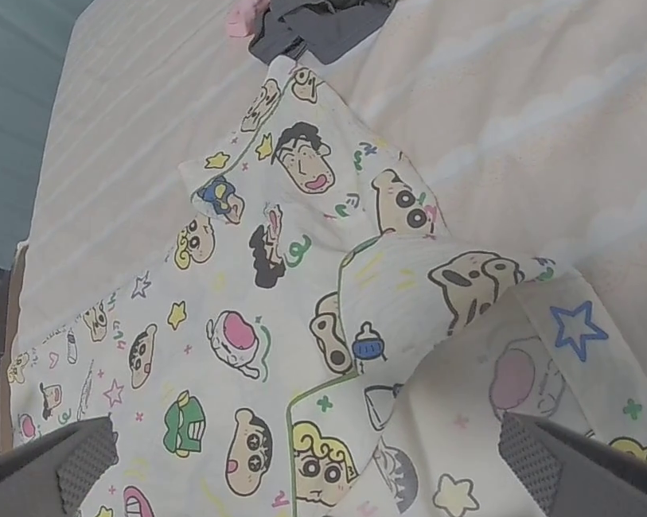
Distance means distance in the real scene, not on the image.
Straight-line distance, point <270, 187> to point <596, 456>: 250 mm.
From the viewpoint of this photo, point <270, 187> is 283 mm away.
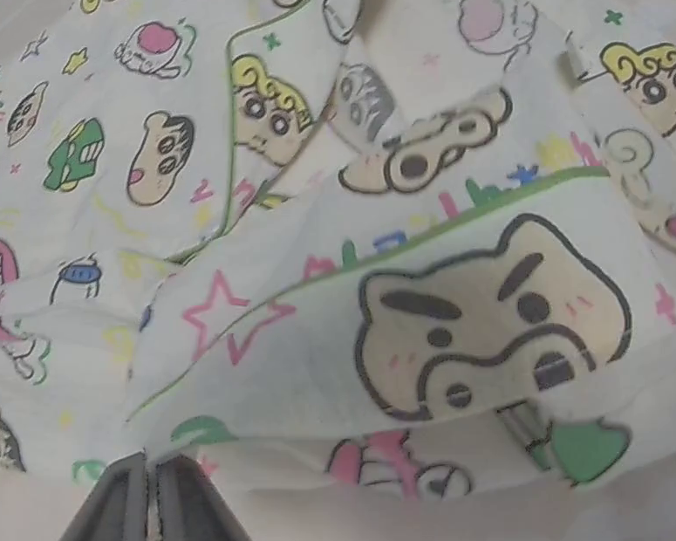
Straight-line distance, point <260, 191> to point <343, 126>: 43 mm.
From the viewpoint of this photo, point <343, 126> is 185 mm away.
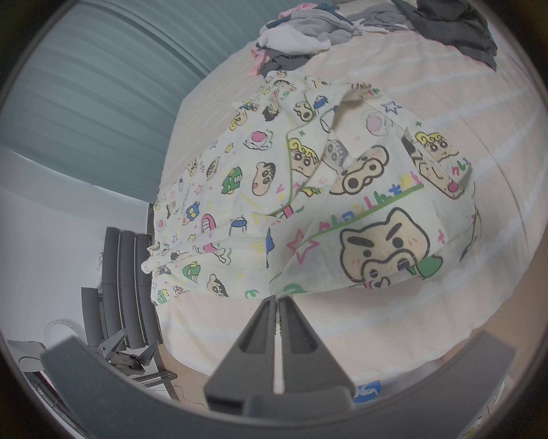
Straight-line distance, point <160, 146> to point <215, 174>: 1522 mm.
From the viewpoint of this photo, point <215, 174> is 258 mm away.
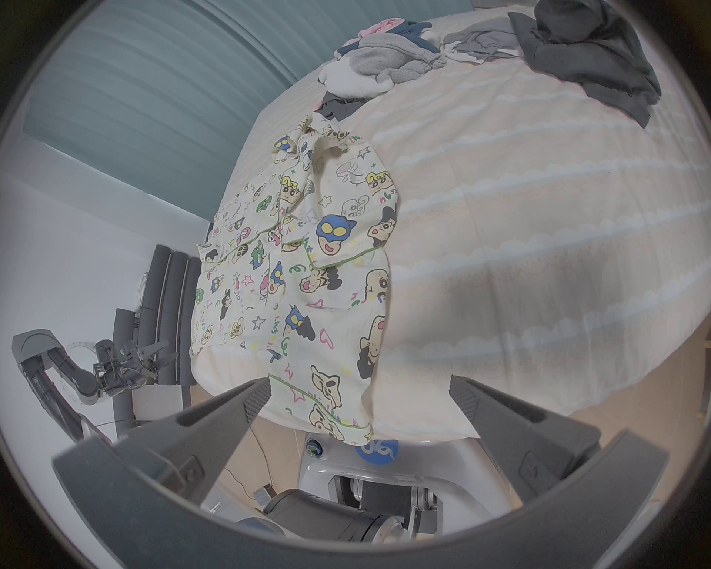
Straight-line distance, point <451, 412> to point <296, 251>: 257 mm.
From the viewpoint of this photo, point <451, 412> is 139 mm away.
